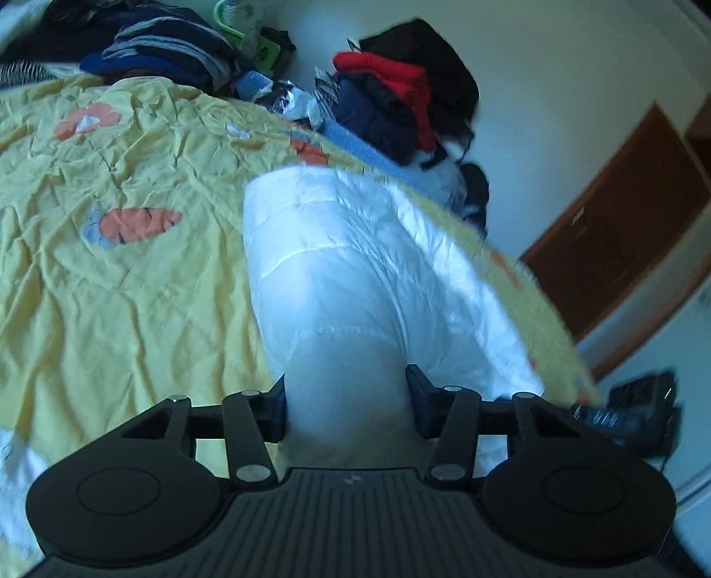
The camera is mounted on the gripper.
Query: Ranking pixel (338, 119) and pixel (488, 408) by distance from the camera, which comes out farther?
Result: Pixel (338, 119).
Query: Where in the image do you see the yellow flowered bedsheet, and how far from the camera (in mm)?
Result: (111, 289), 192 mm
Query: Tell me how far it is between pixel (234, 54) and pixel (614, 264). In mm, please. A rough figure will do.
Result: 2540 mm.
